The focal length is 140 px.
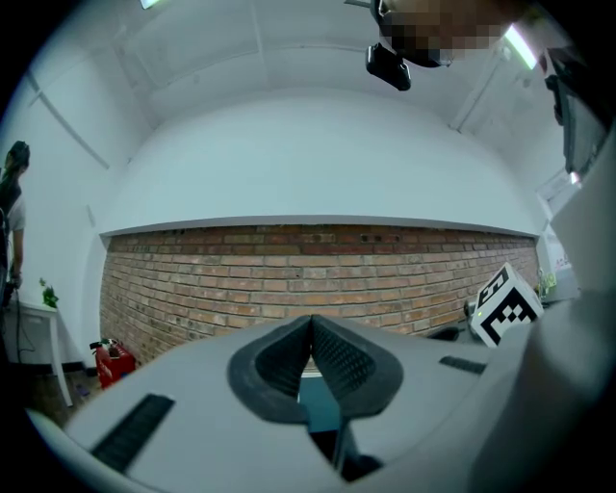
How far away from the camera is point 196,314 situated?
58.4cm

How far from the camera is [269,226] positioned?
731 mm

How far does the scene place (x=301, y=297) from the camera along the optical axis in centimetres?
62.3

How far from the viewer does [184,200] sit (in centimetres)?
62.8

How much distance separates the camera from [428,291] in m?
0.61

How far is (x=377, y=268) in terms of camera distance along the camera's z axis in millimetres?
661

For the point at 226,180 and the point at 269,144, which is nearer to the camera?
the point at 226,180

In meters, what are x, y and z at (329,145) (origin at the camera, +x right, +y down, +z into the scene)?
(0.120, -0.569, 0.731)

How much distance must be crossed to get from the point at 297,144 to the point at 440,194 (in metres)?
0.88

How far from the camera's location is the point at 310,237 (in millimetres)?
713

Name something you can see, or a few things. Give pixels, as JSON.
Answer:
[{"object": "container", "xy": [317, 411]}]

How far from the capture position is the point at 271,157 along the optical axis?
701mm

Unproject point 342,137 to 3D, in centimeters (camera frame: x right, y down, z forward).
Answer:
(20.6, -66.8, 76.3)

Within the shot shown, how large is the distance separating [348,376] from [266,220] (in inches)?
25.45

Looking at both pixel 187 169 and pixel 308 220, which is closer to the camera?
pixel 308 220

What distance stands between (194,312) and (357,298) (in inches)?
31.71

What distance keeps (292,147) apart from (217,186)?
0.46m
